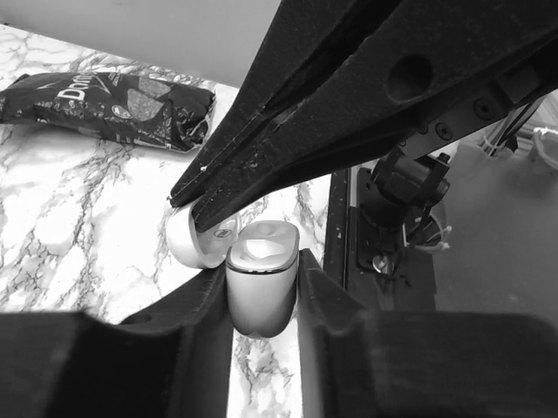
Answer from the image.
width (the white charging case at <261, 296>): 2.2 centimeters
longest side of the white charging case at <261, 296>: 4.4 centimeters
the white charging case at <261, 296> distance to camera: 10.4 centimeters
